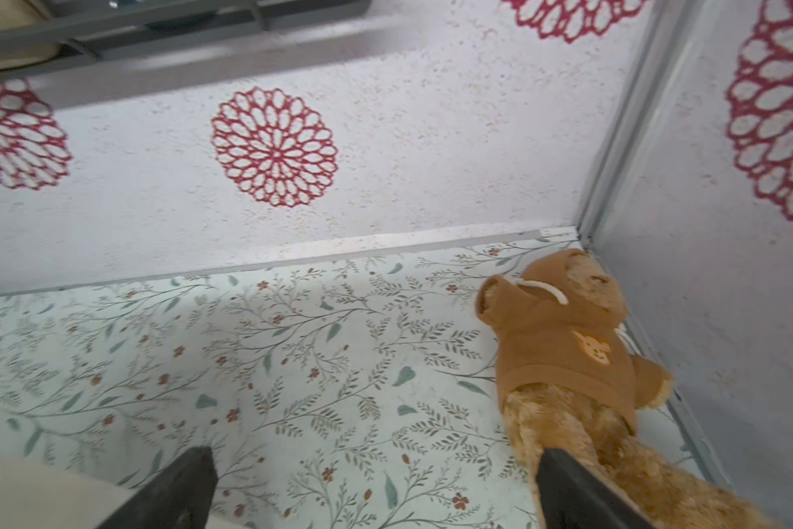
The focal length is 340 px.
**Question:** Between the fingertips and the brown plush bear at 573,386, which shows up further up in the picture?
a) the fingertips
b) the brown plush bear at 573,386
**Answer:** b

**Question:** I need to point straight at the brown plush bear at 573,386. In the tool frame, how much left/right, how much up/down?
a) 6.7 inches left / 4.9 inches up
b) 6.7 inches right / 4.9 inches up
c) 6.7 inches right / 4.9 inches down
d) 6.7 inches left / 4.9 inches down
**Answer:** c

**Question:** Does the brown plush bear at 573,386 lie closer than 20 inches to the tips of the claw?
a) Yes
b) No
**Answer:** a

